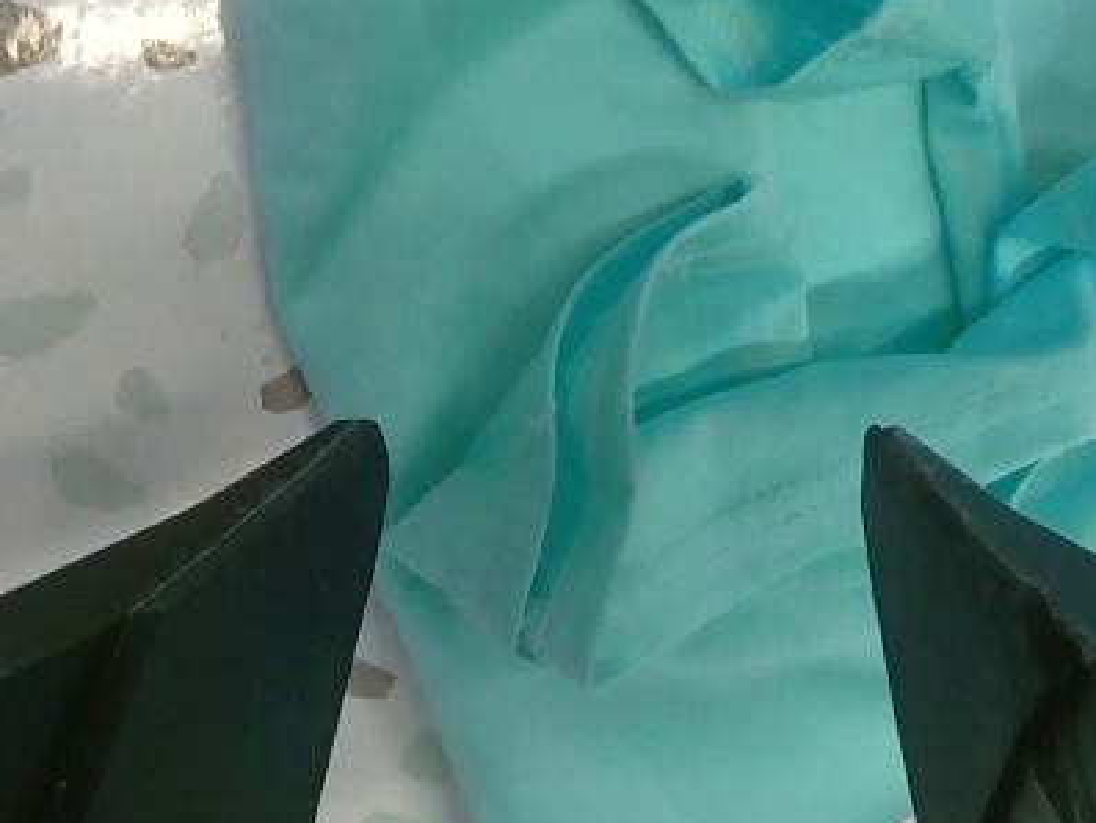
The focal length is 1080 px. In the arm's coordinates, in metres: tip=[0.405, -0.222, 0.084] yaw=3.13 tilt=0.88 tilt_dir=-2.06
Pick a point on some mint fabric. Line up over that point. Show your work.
Mint fabric: pixel (697, 31)
Where the gripper would land: (459, 367)
Error right in the picture ≈ 0.047 m
Error up in the picture ≈ 0.066 m
Picture right, in the arm's axes = (cos(yaw), sin(yaw)) = (cos(3.13), sin(3.13)) = (-1.000, 0.012)
Picture up, in the arm's axes = (-sin(yaw), cos(yaw)) = (-0.012, -1.000)
Move = error right · picture right + error up · picture up = 0.047 · (-1.000, 0.012) + 0.066 · (-0.012, -1.000) = (-0.048, -0.065) m
Target = tip + move = (0.405, -0.222) + (-0.048, -0.065) = (0.357, -0.287) m
Length of the move = √((-0.048)² + (-0.065)²) = 0.081 m
Already lined up (within 0.02 m)? 0.081 ≥ 0.02, so no
